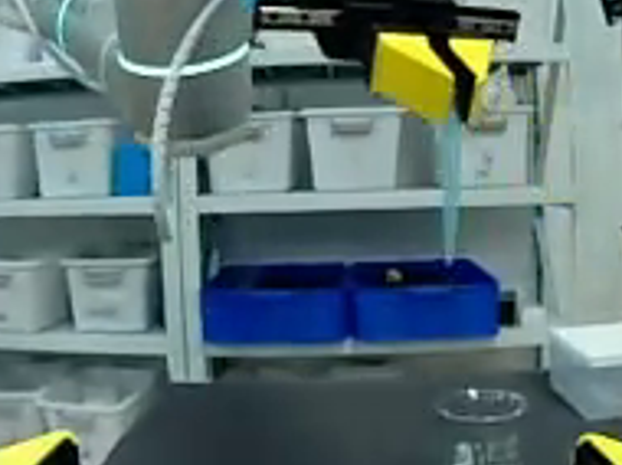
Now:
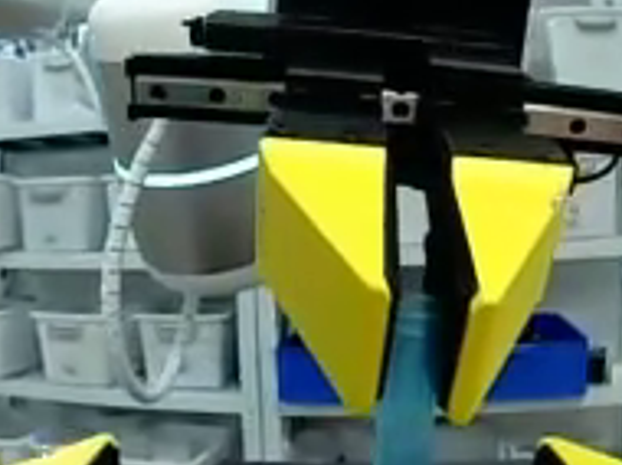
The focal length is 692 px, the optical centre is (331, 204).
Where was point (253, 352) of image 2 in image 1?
[178, 295]
